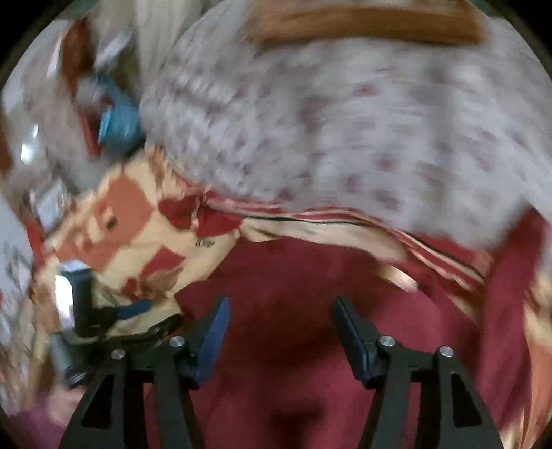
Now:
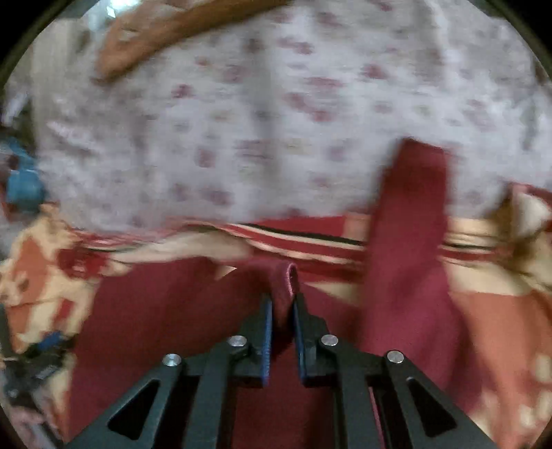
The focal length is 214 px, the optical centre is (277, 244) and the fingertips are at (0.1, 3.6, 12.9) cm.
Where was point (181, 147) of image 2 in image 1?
[360, 144]
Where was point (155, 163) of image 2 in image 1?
[326, 147]
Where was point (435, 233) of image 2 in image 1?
[525, 282]
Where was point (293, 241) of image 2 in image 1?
[442, 260]
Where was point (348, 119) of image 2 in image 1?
[498, 174]
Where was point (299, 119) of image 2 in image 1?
[466, 160]
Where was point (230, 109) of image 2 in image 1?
[413, 127]
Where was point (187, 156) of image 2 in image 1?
[365, 155]
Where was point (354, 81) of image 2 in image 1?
[508, 143]
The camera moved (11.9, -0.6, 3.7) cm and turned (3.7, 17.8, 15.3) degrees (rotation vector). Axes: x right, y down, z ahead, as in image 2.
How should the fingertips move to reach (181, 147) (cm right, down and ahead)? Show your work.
Match in image 1: (360, 144)
Lens distortion: too large to triangulate
Estimated depth ≈ 23.8 cm
Right of the camera ≈ -12.5 cm
Down from the camera ≈ -12.6 cm
Offset = (right, down, depth) − fingertips = (-12.5, -12.6, 23.8) − (0.1, 3.6, 12.9) = (-12.6, -16.2, 10.9) cm
Would closing now pinch that exact spot? no
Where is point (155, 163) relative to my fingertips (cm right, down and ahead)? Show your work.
Match in image 1: (326, 147)
Lens distortion: too large to triangulate
Estimated depth ≈ 25.0 cm
Right of the camera ≈ -17.4 cm
Down from the camera ≈ -11.5 cm
Offset = (right, down, depth) − fingertips = (-17.4, -11.5, 25.0) − (0.1, 3.6, 12.9) = (-17.5, -15.1, 12.1) cm
Would closing now pinch that exact spot? no
